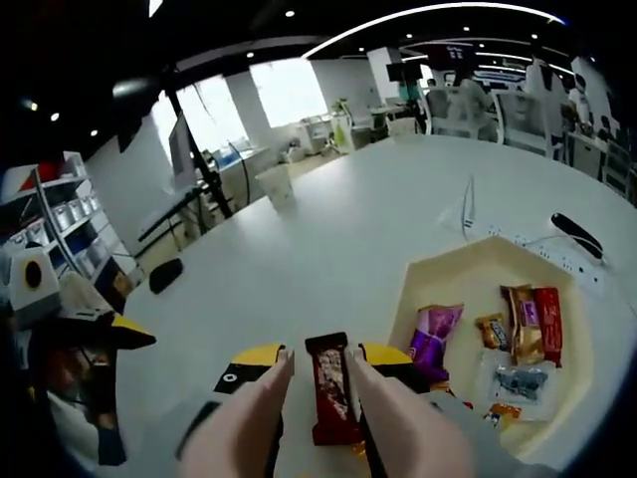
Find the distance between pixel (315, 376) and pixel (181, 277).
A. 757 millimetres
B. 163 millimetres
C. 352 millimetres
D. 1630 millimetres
C. 352 millimetres

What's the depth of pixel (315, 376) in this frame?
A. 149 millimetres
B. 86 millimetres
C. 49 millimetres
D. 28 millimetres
A. 149 millimetres

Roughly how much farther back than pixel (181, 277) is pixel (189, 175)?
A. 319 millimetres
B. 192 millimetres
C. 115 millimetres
B. 192 millimetres

